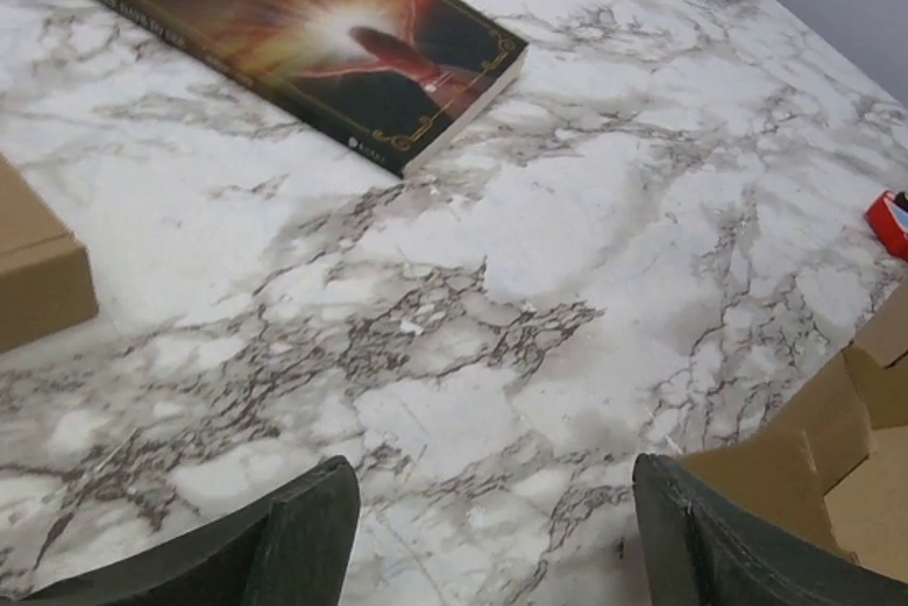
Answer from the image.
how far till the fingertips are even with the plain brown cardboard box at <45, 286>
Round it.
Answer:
2 in
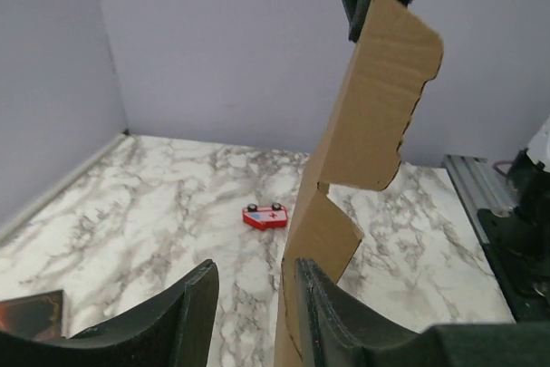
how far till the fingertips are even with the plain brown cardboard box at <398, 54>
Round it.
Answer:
2 in
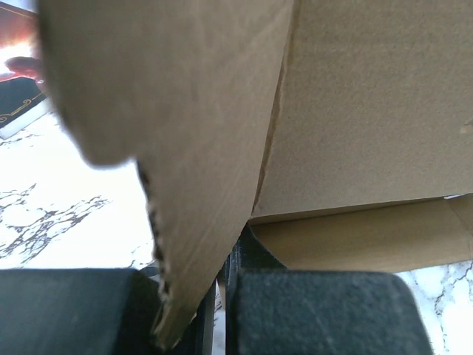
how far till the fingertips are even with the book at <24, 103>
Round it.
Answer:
5 in
